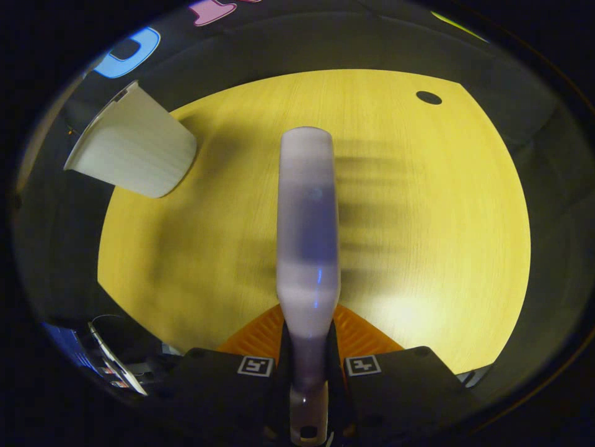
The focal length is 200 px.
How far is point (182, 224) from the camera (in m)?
0.22
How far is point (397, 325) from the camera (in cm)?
13.9
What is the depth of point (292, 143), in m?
0.11
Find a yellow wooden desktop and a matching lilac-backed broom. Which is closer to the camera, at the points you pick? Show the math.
Yellow wooden desktop: pixel (439, 205), depth ≈ 14.9 cm
Matching lilac-backed broom: pixel (307, 217), depth ≈ 10.0 cm
Comparison: 10.0 < 14.9
Closer: matching lilac-backed broom
